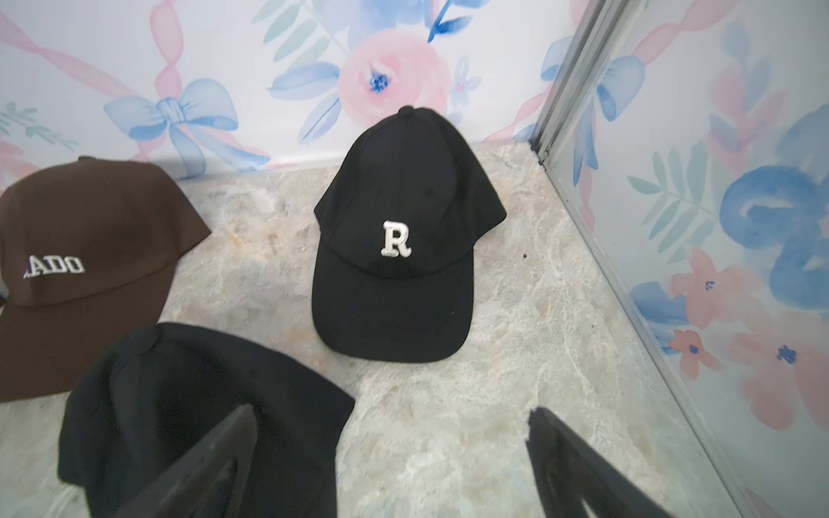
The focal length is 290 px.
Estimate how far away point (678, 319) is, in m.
0.313
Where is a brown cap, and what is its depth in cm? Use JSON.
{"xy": [102, 223], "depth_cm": 27.6}
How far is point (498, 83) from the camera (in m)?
0.394
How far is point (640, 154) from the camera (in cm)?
32.4
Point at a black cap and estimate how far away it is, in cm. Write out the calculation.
Location: (410, 203)
Endpoints: (363, 357), (441, 116)
Size in the image = √((441 - 363)² + (357 - 116)²) = 253 px
True size ≈ 23.3 cm
Distance = focal length · true size / size in the image = 290 · 23.3 / 253 = 26.7 cm
